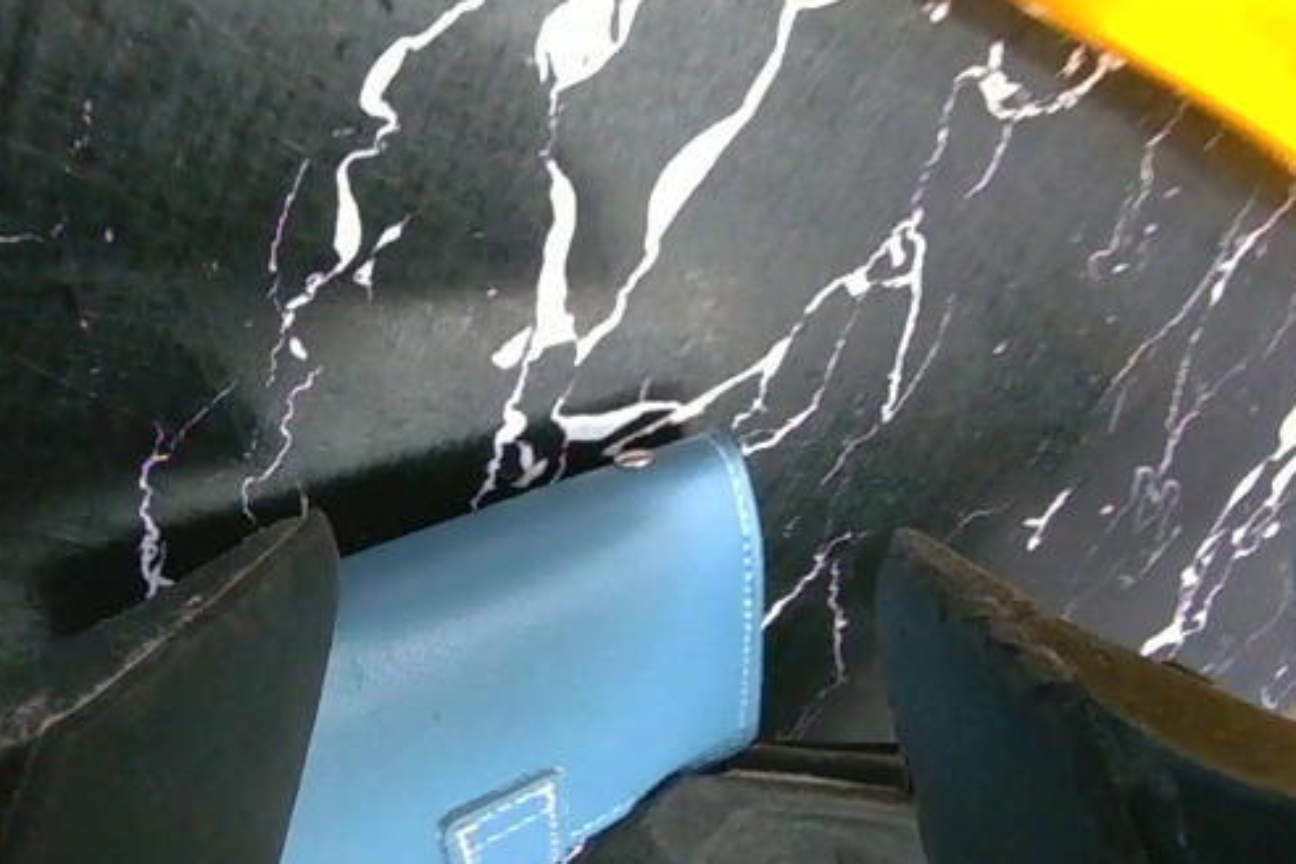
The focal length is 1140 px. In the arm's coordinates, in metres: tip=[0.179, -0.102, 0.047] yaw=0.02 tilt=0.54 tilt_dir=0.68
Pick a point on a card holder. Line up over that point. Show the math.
Card holder: at (546, 654)
Going straight down, the gripper lands at: (501, 408)
Gap right in the image ≈ -0.002 m
Gap up in the image ≈ -0.034 m
Image right, in the arm's axes = (cos(yaw), sin(yaw)) = (cos(0.02), sin(0.02)) = (1.000, 0.020)
Image up, in the arm's axes = (-sin(yaw), cos(yaw)) = (-0.020, 1.000)
Move = gap right × image right + gap up × image up = -0.002 × (1.000, 0.020) + (-0.034) × (-0.020, 1.000) = (-0.001, -0.034) m
New position = tip + move = (0.179, -0.102) + (-0.001, -0.034) = (0.178, -0.136) m
Distance to move = √((-0.001)² + (-0.034)²) = 0.034 m
Lined up before moving (within 0.02 m)? 0.034 ≥ 0.02, so no
